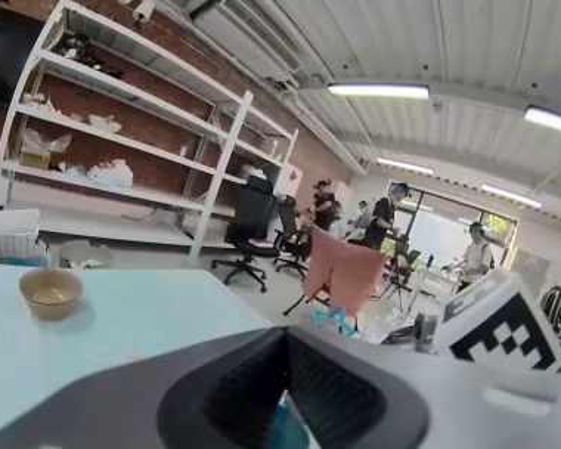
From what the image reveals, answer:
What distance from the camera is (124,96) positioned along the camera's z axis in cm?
165.7

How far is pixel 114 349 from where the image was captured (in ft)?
0.92

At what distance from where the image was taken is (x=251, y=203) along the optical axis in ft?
8.05

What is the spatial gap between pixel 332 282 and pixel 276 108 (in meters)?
2.92

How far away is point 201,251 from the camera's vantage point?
105.12 inches

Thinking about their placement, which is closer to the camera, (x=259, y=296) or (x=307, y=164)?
(x=259, y=296)

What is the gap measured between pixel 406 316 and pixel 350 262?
2338 millimetres

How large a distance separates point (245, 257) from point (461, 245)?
5132 millimetres

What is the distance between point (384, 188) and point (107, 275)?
539.0cm

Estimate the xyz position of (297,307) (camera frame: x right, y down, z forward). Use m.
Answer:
(0.169, 0.825, 2.124)

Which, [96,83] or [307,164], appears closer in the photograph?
[96,83]

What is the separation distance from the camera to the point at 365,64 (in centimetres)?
220.1

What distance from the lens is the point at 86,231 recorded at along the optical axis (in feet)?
5.16

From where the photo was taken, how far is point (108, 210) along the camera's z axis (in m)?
2.07

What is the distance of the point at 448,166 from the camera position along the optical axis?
361.7cm

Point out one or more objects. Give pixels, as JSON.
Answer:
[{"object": "cup", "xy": [282, 437]}]

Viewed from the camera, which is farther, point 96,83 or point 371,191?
point 371,191

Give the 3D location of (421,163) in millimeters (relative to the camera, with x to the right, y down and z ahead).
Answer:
(2895, -1253, 4066)
